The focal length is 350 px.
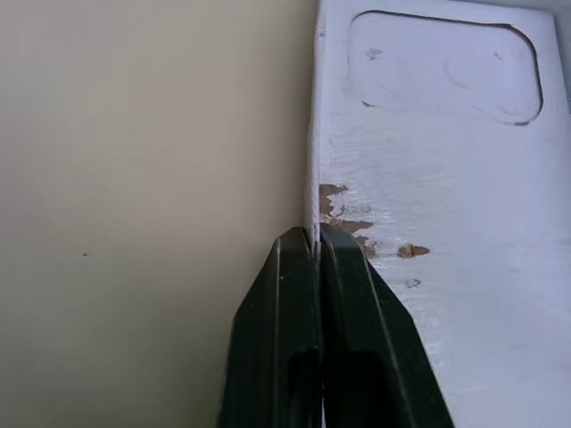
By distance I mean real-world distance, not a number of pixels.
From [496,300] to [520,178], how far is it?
4.2 cm

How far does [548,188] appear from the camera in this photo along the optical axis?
0.375ft

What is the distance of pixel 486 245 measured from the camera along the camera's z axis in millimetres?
107

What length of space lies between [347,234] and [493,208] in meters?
0.059

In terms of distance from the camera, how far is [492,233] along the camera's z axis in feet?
0.355

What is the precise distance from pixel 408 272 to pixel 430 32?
88mm

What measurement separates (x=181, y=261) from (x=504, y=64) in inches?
5.17

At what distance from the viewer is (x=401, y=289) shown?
4.01 inches

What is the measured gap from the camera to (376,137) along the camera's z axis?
114 millimetres

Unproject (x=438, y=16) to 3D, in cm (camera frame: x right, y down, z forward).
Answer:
(5.9, -7.3, 12.9)

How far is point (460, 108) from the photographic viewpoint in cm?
11.9

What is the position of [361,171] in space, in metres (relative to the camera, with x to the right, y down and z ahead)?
(0.025, -0.013, 0.110)

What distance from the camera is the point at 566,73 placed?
127 mm

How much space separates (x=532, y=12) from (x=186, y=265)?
160mm

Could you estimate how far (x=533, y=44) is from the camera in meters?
0.129

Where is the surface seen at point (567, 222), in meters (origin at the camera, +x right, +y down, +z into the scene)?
(0.092, 0.003, 0.112)

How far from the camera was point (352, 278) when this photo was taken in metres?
0.068
